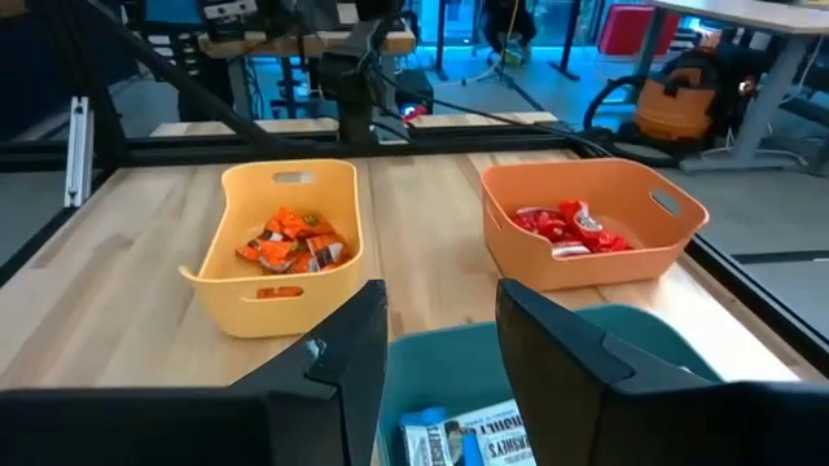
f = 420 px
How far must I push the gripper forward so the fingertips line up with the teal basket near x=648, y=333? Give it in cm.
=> 14.8
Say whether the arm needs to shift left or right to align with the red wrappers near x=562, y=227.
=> right
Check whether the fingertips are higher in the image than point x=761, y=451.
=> yes
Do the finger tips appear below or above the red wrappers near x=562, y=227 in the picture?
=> below
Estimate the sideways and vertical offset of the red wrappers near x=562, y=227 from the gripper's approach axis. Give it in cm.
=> right 15.5, then down 10.4
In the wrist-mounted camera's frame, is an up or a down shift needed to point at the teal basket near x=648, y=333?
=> down
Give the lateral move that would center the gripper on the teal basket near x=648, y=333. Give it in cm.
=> right 15.0
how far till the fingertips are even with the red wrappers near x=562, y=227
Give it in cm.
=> 34.3
